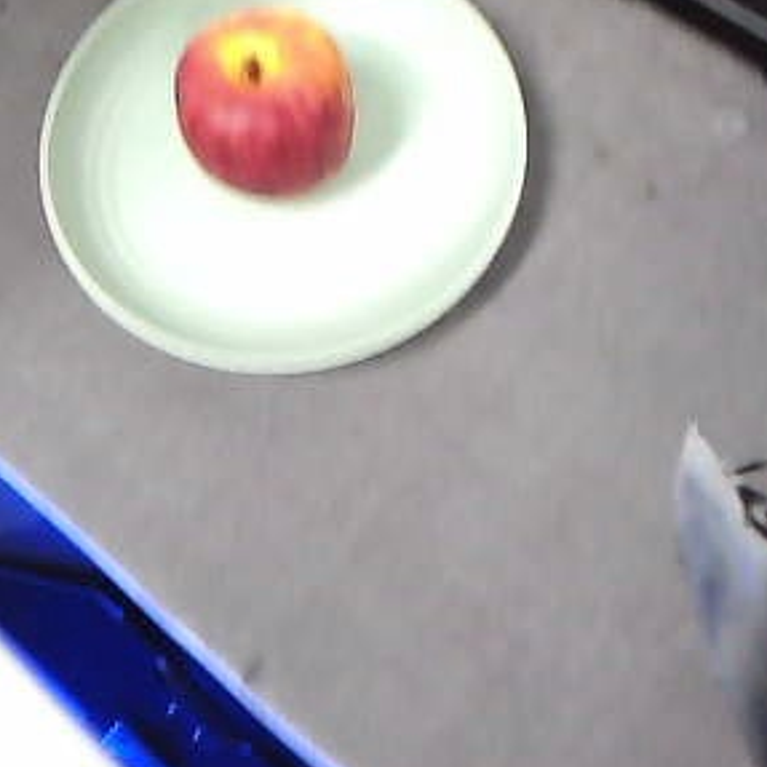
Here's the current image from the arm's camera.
Which is smaller in the real world: the green plate located at 217,276 or the apple?
The apple.

Starting from the apple, which way in the image do you go to reach the green plate located at 217,276: up or down?
Down.

If we moved the apple instead of the camera, which way sideways would it need to go to be horizontally centred in the photo?
Right.

Would moving the green plate located at 217,276 left or right bring it to the horizontal centre of the image?
Right.

